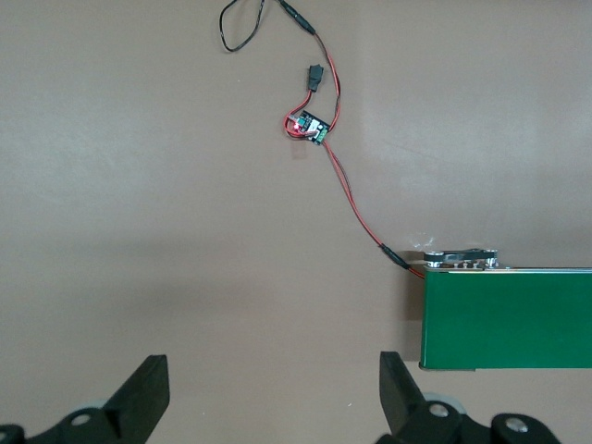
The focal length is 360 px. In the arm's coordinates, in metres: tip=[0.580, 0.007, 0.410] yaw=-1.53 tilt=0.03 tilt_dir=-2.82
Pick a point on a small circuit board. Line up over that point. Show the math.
Small circuit board: at (307, 122)
Where the gripper would land: (290, 234)
Error right in the picture: about 0.030 m
Error up in the picture: about 0.175 m
Picture right, in the arm's axes = (cos(yaw), sin(yaw)) = (cos(-1.53), sin(-1.53)) = (0.041, -0.999)
Picture up, in the arm's axes = (-sin(yaw), cos(yaw)) = (0.999, 0.041)
Move = error right * picture right + error up * picture up = 0.030 * (0.041, -0.999) + 0.175 * (0.999, 0.041) = (0.176, -0.023) m
Goal = tip + move = (0.580, 0.007) + (0.176, -0.023) = (0.756, -0.016) m
Distance to move = sqrt(0.176^2 + (-0.023)^2) = 0.177 m
Lined up before moving (within 0.02 m)? 0.177 >= 0.02, so no
